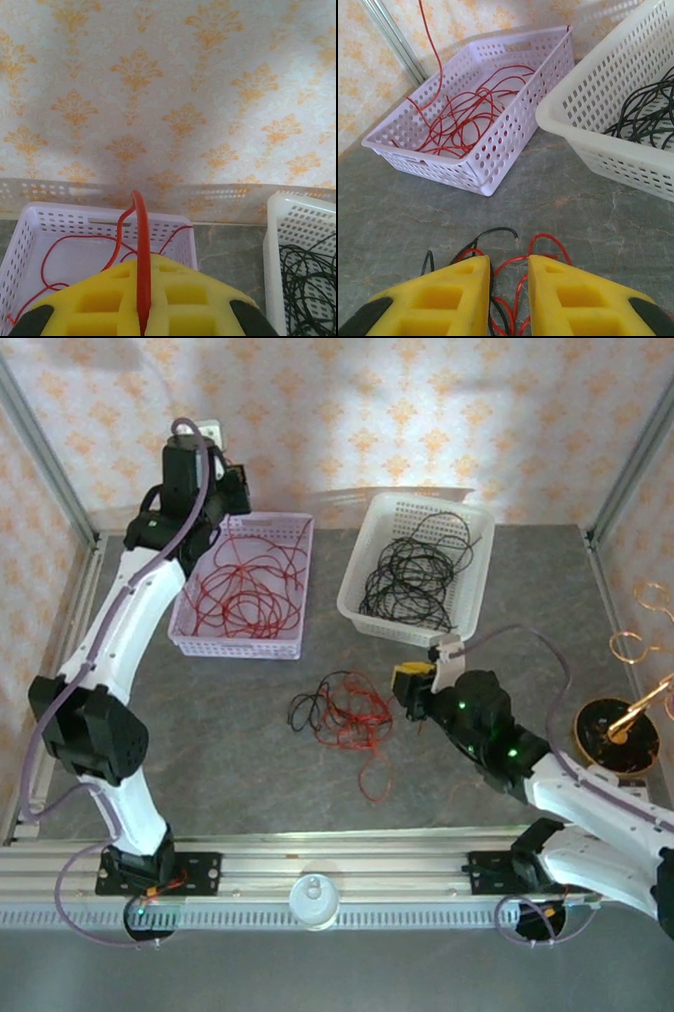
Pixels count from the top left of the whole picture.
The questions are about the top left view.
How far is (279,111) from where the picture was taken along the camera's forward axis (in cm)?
37.4

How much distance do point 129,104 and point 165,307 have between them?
1.006 feet

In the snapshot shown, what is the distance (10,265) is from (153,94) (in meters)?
0.286

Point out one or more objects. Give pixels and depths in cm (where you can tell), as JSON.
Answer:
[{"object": "single red wire", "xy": [140, 238]}, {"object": "lilac basket", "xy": [23, 238], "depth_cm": 37.6}]

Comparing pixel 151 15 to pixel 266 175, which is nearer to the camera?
pixel 151 15

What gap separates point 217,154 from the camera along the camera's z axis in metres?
0.424

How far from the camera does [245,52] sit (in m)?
0.308

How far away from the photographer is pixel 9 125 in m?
0.348

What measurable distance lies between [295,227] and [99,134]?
37.9 cm

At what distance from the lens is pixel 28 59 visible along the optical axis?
286mm

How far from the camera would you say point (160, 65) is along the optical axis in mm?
309

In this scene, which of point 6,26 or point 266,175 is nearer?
point 6,26

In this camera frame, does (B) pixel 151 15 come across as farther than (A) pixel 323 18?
No

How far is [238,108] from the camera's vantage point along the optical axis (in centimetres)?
36.4

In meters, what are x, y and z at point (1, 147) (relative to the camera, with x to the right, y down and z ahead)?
(-0.237, -0.030, 0.373)

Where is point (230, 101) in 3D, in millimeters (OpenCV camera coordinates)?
(78, -84, 354)

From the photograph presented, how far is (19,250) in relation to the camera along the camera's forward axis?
364 mm

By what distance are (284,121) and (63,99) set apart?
0.293 m
